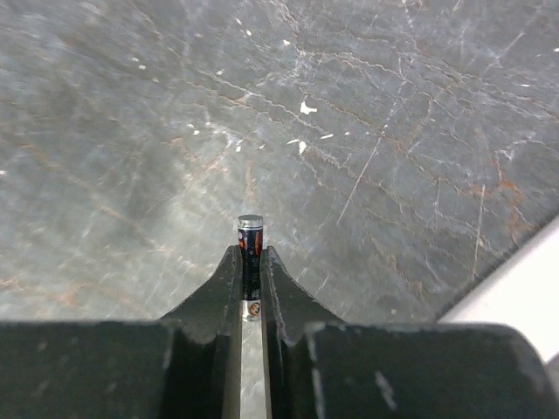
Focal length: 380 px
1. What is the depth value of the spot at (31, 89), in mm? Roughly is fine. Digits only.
263
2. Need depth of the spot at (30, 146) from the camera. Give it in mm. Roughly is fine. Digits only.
263
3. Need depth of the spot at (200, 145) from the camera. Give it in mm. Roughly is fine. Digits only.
255
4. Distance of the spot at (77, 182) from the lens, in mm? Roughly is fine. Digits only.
261
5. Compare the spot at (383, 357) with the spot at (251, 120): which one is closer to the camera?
spot at (383, 357)
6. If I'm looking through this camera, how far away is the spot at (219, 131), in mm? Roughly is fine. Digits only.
254
